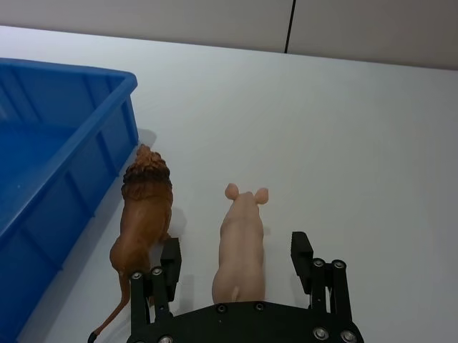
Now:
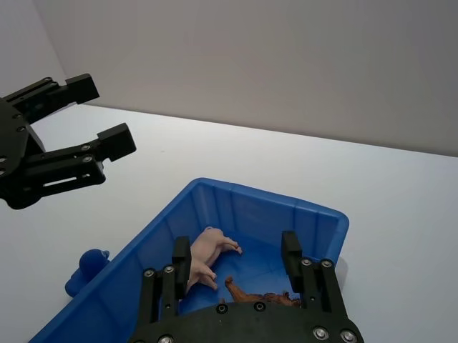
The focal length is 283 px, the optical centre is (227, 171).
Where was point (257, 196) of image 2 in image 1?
[43, 68]
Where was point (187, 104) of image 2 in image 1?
out of view
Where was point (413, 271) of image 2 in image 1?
[213, 133]
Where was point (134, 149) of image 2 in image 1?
out of view
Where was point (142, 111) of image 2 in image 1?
out of view
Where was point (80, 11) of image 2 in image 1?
out of view
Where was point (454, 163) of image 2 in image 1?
[263, 55]
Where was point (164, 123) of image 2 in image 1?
out of view
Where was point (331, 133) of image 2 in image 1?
[162, 34]
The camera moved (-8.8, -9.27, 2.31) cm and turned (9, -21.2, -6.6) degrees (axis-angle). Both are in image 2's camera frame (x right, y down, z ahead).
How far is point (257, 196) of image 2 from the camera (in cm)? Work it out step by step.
Match in image 1: (43, 68)
Lens distortion: small
Without the rotation = (43, 68) rotated by (-9, 21.2, 6.6) degrees = (180, 115)
Parallax in y = 115 - 196 = -81 px
Pixels from centre = 115 - 171 = -56 px
Depth = (focal length · move down - pixels from centre · move ahead) / parallax = (283 · (-9.27) - (-56) · 2.31) / (-81) = (-2623.41 - (-129.36)) / (-81) = -2494.05 / (-81) = 30.8 cm
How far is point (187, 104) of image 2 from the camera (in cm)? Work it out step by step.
Match in image 1: out of view, so can't triangulate
Estimated depth ≈ 63.8 cm
